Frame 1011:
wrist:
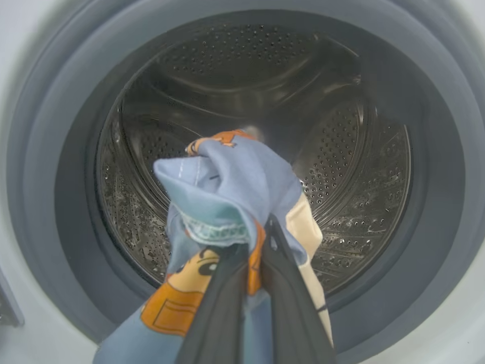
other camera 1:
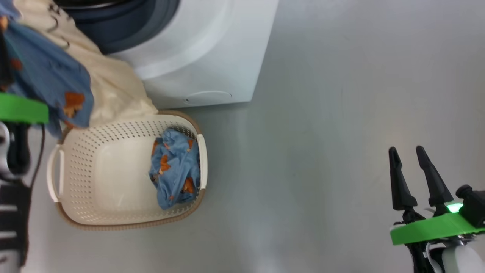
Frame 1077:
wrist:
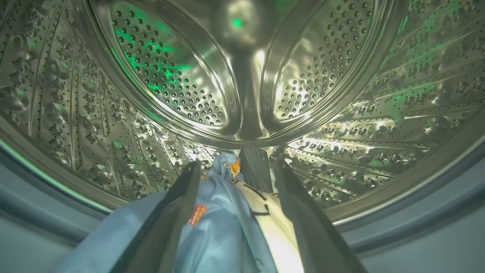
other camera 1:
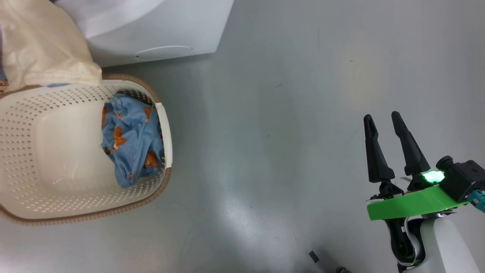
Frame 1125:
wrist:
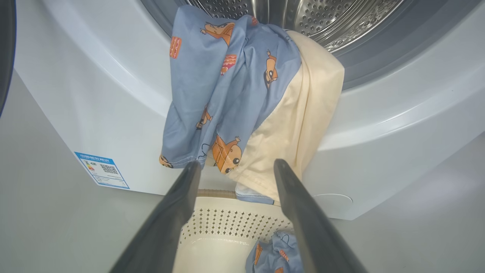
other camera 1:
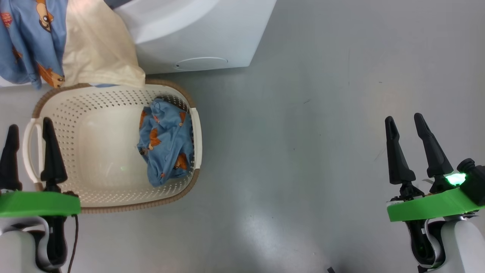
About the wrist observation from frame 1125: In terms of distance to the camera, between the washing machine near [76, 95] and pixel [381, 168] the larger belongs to pixel [381, 168].
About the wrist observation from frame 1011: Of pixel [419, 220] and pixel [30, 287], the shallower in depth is pixel [30, 287].
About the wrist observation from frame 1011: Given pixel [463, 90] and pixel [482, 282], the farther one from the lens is pixel [482, 282].
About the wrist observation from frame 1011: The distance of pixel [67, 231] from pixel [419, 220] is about 268 millimeters.
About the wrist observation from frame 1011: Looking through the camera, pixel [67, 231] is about 171 millimeters away.
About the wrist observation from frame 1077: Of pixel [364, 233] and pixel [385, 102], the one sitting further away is pixel [385, 102].
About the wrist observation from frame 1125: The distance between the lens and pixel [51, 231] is 326 millimeters.
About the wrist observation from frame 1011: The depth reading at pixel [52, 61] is 112 millimeters.
